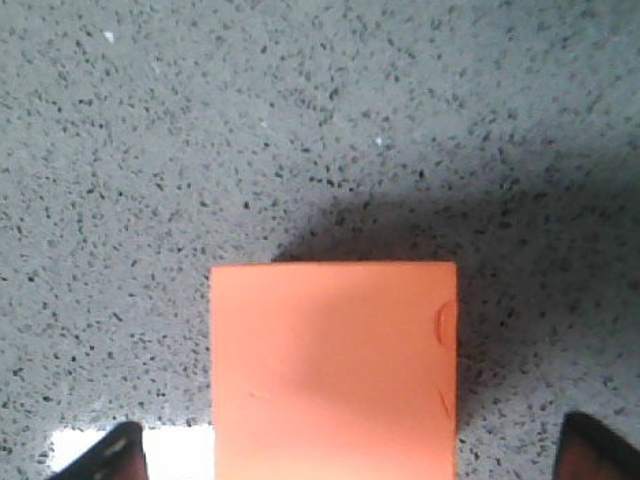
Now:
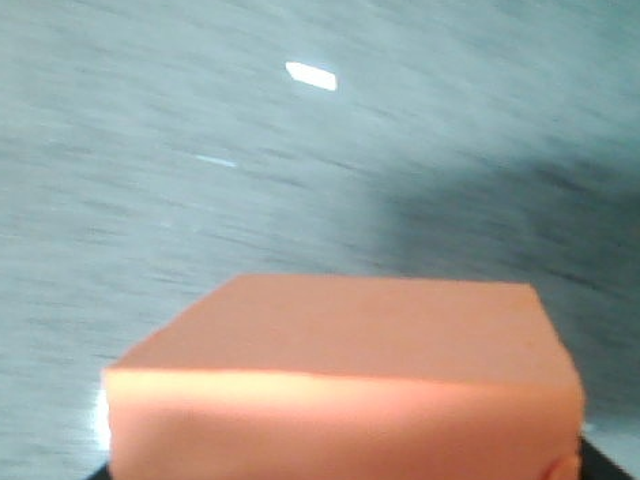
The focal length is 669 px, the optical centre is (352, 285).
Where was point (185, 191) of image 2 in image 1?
[3, 141]
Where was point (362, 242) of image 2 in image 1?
[154, 169]
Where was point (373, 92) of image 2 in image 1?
[149, 44]
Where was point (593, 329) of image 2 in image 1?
[341, 220]
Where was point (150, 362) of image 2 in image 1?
moved
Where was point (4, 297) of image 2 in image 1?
out of view
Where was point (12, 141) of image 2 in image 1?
out of view
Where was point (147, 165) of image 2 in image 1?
out of view
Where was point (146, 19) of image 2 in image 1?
out of view
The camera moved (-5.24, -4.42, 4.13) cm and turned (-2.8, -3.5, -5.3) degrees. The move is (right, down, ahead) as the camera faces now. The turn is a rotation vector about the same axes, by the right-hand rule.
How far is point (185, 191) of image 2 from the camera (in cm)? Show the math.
In image 1: (3, 141)
Lens distortion: small
Corrected for the turn = (3, 141) rotated by (2.8, 3.5, 5.3) degrees = (65, 82)
Parallax in x = 65 - 185 = -120 px
Pixels from centre = 65 - 352 = -287 px
Depth = (focal length * move right - pixels from centre * move ahead) / parallax = (669 * (-5.24) - (-287) * 4.13) / (-120) = (-3505.56 - (-1185.31)) / (-120) = -2320.25 / (-120) = 19.3 cm
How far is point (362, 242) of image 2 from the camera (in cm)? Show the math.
In image 1: (154, 169)
Lens distortion: small
Corrected for the turn = (154, 169) rotated by (2.8, 3.5, 5.3) degrees = (209, 121)
Parallax in x = 209 - 362 = -153 px
Pixels from centre = 209 - 352 = -143 px
Depth = (focal length * move right - pixels from centre * move ahead) / parallax = (669 * (-5.24) - (-143) * 4.13) / (-153) = (-3505.56 - (-590.59)) / (-153) = -2914.97 / (-153) = 19.1 cm
